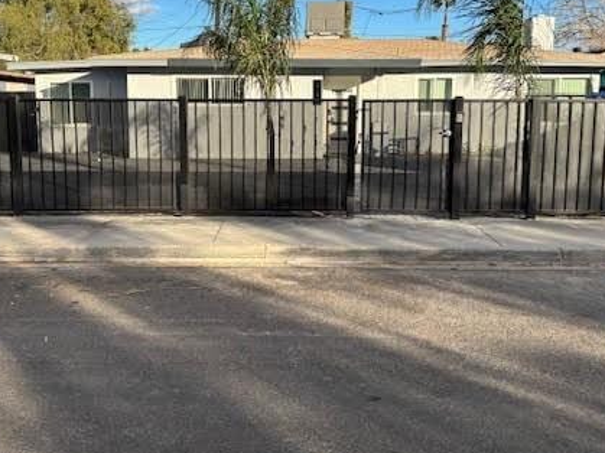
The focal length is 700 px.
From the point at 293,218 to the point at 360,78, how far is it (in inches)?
491

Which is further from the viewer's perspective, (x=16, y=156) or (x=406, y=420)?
(x=16, y=156)

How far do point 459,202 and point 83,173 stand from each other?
759 cm

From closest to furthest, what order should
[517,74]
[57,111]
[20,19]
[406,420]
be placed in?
[406,420]
[517,74]
[57,111]
[20,19]

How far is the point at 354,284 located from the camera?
24.2 ft

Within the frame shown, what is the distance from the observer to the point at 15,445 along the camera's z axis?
3678 mm

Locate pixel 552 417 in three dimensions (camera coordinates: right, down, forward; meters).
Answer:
(1.44, 1.10, 4.15)

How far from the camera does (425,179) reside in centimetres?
1545

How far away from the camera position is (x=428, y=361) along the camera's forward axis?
508cm

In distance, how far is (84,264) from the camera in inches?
325

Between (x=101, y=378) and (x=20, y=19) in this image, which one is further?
(x=20, y=19)

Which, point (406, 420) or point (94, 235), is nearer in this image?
point (406, 420)

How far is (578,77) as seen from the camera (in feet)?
72.5

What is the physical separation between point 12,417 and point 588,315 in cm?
482

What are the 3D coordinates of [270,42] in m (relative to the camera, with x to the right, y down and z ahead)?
(-0.55, -3.16, 11.91)

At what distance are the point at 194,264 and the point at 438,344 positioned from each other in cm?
368

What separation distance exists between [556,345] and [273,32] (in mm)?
8064

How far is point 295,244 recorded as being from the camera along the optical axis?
879 cm

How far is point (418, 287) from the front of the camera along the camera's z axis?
7.28m

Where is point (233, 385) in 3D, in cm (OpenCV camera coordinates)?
(-45, 103, 456)

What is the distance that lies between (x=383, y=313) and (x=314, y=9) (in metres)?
23.5

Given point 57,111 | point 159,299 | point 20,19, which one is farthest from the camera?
point 20,19

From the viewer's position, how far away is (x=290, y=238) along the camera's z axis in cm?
915
